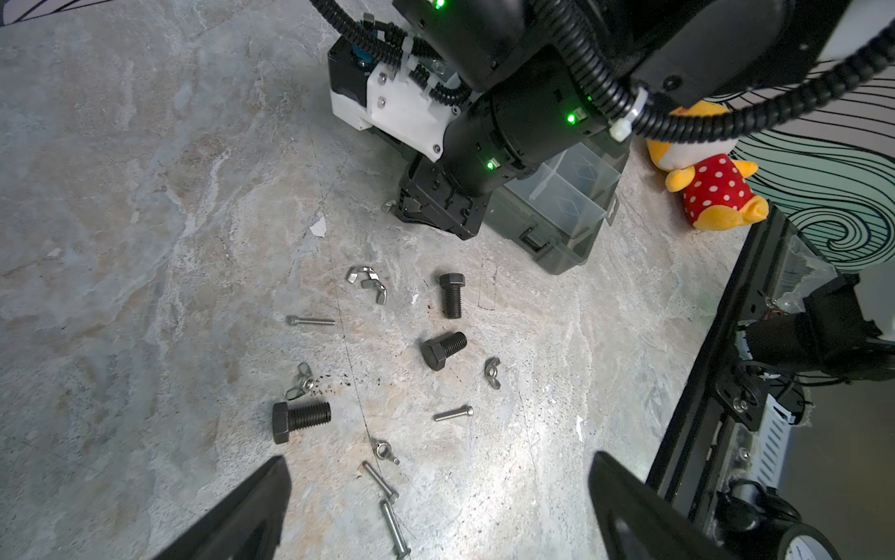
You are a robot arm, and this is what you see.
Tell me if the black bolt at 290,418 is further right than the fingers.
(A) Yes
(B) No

(B) No

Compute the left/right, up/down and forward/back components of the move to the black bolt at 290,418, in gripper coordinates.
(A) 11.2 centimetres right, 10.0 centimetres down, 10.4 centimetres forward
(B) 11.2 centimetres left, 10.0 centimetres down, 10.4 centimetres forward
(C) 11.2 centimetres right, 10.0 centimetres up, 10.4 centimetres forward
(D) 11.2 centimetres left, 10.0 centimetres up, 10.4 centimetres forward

(B) 11.2 centimetres left, 10.0 centimetres down, 10.4 centimetres forward

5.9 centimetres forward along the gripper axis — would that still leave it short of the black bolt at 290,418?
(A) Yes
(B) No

(A) Yes

